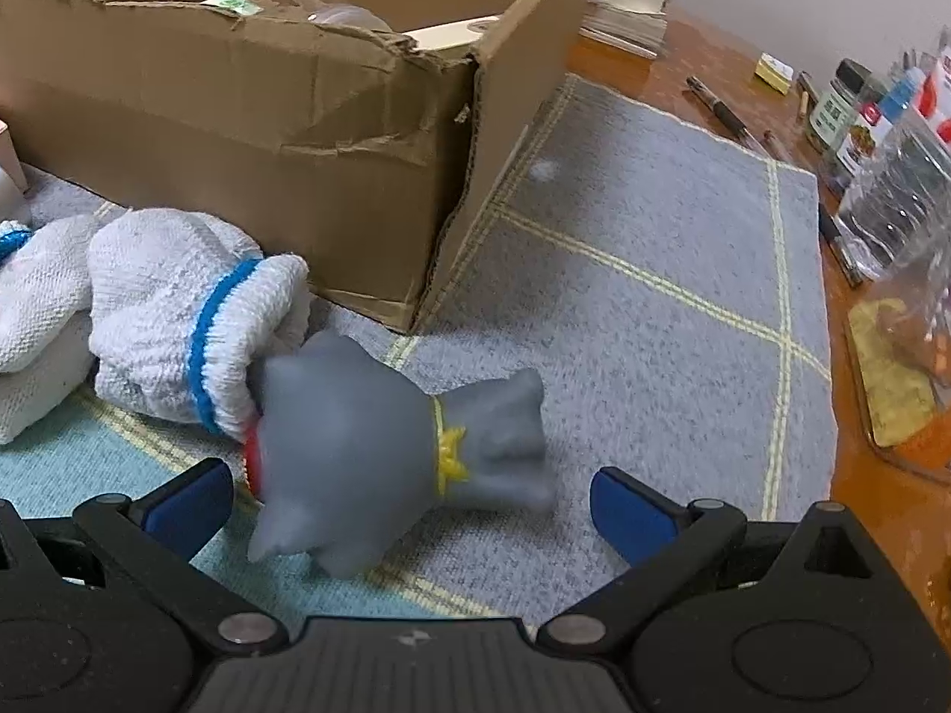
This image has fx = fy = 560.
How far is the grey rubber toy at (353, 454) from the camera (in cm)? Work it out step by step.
True span ≈ 7.1 cm
Opposite edges: (247, 456), (546, 453)
Span in pixels = √((546 - 247)² + (456 - 453)²) = 299 px
Depth = focal length × true span / span in pixels = 560 × 7.1 / 299 = 13.3 cm
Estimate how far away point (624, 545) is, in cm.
11.5
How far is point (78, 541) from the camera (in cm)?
7.5
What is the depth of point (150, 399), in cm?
13.1
